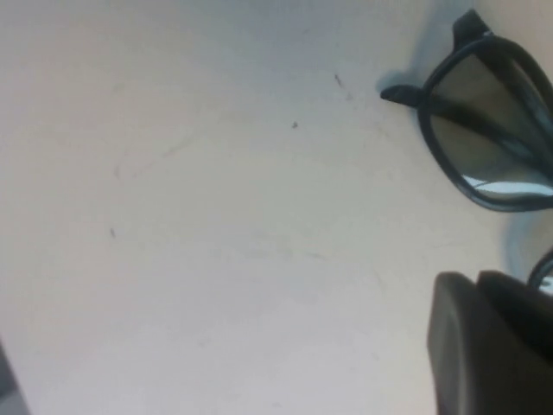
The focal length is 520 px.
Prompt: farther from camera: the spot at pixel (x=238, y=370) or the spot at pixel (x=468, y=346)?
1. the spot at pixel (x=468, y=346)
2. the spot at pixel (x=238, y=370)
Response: 2

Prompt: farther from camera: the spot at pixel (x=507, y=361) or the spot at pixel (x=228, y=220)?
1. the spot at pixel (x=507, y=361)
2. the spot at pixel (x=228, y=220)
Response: 2

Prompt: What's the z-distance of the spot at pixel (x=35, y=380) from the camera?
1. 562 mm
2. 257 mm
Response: 2

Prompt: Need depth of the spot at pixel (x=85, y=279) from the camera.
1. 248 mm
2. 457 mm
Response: 1

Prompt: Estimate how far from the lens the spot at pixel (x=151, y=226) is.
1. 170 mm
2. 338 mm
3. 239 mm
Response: 3

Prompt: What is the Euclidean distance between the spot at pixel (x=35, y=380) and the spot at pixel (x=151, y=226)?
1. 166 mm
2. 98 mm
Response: 2

